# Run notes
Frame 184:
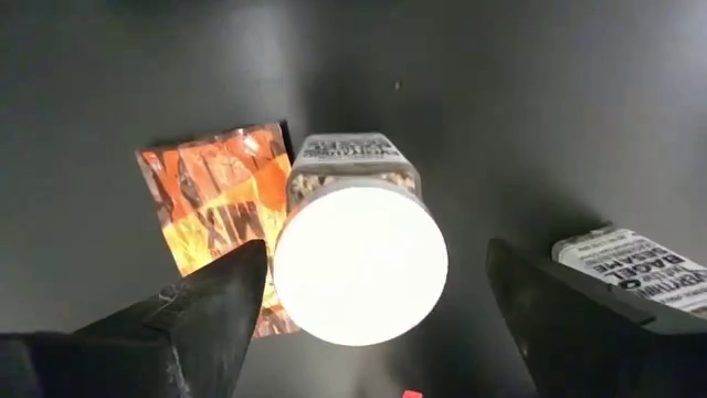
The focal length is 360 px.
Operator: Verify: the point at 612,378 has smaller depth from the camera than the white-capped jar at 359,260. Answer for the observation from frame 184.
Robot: yes
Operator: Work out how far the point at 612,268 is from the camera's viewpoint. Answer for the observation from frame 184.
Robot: ~173 millimetres
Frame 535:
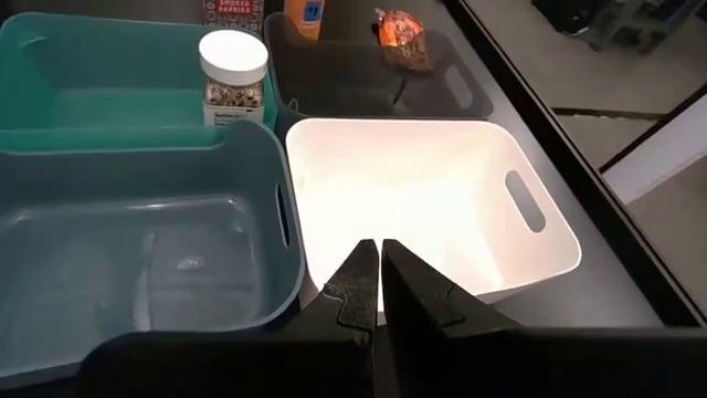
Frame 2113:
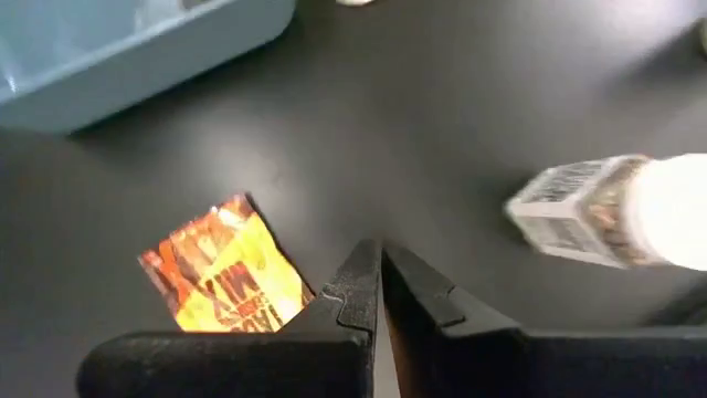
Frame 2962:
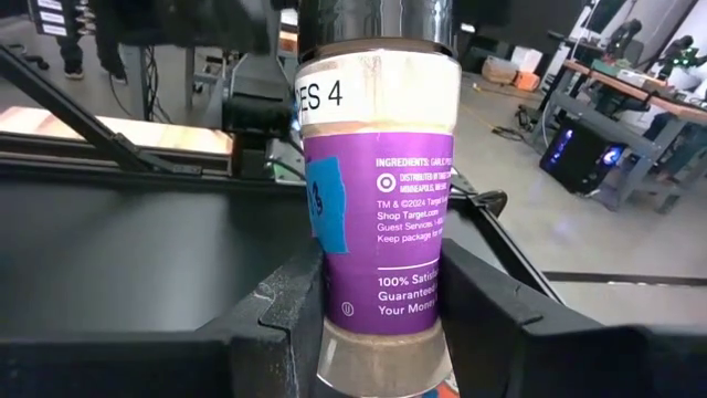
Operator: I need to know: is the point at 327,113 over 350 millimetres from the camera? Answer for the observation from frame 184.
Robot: no
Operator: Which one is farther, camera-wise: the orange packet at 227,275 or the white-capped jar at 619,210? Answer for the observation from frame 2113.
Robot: the orange packet
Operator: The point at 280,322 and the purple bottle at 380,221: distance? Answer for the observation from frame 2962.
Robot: ~34 millimetres
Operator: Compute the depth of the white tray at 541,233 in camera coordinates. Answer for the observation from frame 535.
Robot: ~277 millimetres
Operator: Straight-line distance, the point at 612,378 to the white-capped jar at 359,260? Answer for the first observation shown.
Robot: ~54 millimetres
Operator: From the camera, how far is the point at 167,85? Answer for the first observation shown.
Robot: ~177 millimetres
